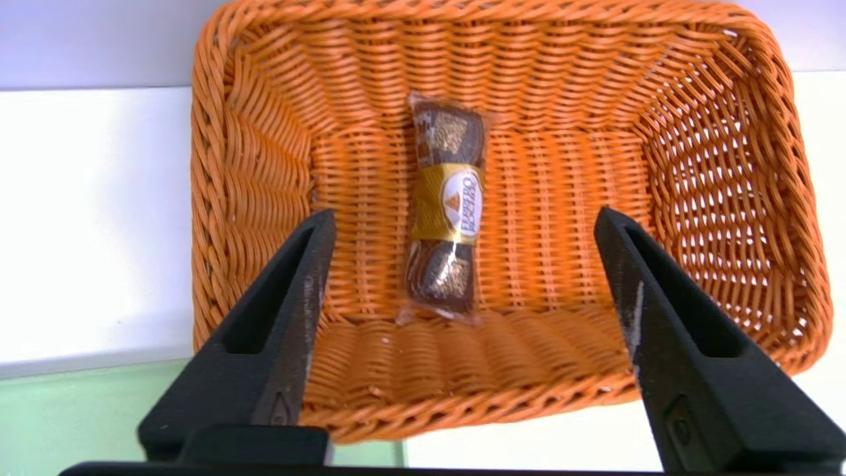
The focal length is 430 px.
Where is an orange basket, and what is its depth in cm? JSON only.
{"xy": [636, 88], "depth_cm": 26.4}
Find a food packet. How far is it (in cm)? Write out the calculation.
Position in the image: (451, 126)
Opposite edges: (435, 311), (449, 104)
Apparent size = √((449 - 435)² + (311 - 104)²) = 207 px
Real size ≈ 11.8 cm
Distance from the camera = focal length · real size / apparent size = 430 · 11.8 / 207 = 24.5 cm
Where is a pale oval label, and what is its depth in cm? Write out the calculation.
Position in the image: (462, 187)
Opposite edges: (461, 170), (461, 233)
Apparent size = 233 - 170 = 63 px
Real size ≈ 3.4 cm
Distance from the camera = focal length · real size / apparent size = 430 · 3.4 / 63 = 23.2 cm
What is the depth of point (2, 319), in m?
0.239
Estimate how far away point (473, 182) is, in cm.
23.5
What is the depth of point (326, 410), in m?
0.172
